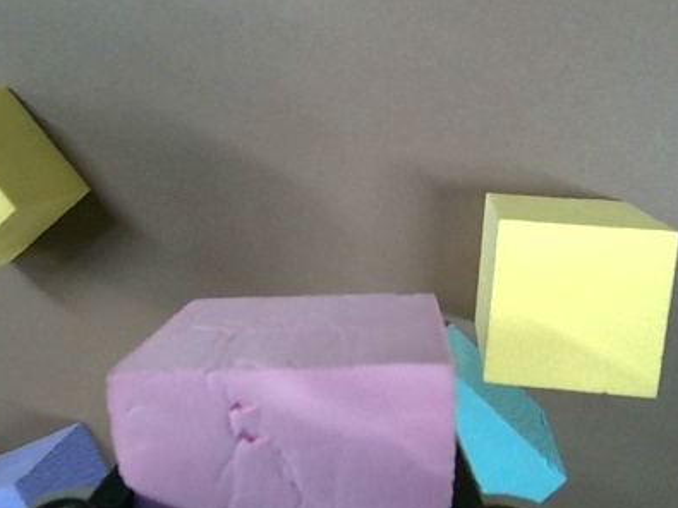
Depth reading at the pink block at (287,465)? Use cm.
About 11.7 cm.
Please estimate how far the pink block at (287,465) lies from the surface at (605,479). Use cm.
About 24.2 cm.
Determine whether the surface at (74,7) is positioned at a distance of less than 65 cm from the camera.
Yes.
what is distance of the surface at (527,249) to the camera
Use cm.
About 22.8 cm.
i need the depth for the surface at (670,471)
Use cm.
About 30.3 cm.
